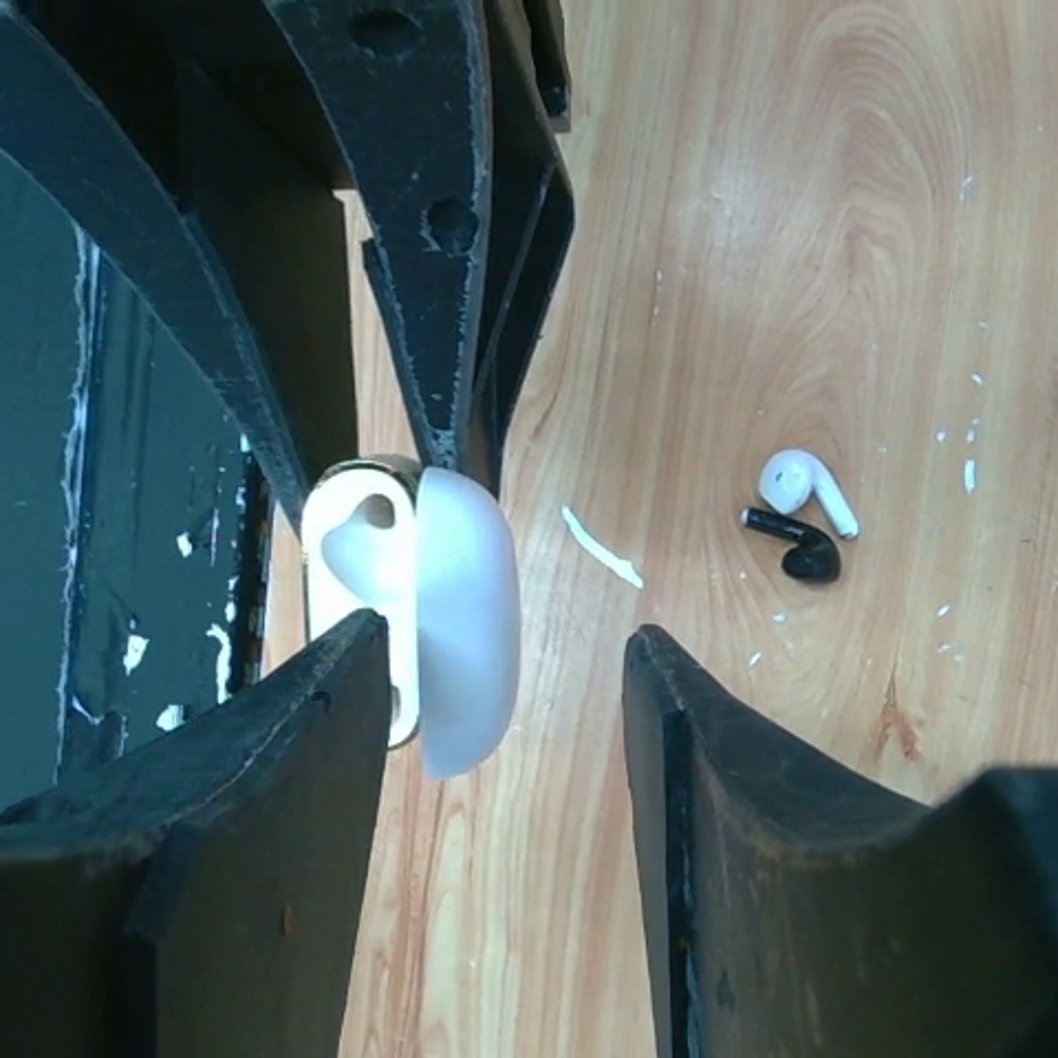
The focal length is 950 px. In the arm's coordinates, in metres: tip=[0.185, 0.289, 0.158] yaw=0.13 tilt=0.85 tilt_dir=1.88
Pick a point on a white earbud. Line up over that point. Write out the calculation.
White earbud: at (794, 479)
Where the gripper would land: (507, 636)
Gap right in the picture ≈ 0.051 m
Gap up in the picture ≈ 0.026 m
Picture right, in the arm's axes = (cos(yaw), sin(yaw)) = (cos(0.13), sin(0.13)) = (0.992, 0.130)
Picture up, in the arm's axes = (-sin(yaw), cos(yaw)) = (-0.130, 0.992)
Move = gap right × picture right + gap up × picture up = 0.051 × (0.992, 0.130) + 0.026 × (-0.130, 0.992) = (0.047, 0.032) m
Goal = tip + move = (0.185, 0.289) + (0.047, 0.032) = (0.232, 0.321) m
Distance to move = √(0.047² + 0.032²) = 0.057 m
Lined up before moving (within 0.02 m)? 0.057 ≥ 0.02, so no
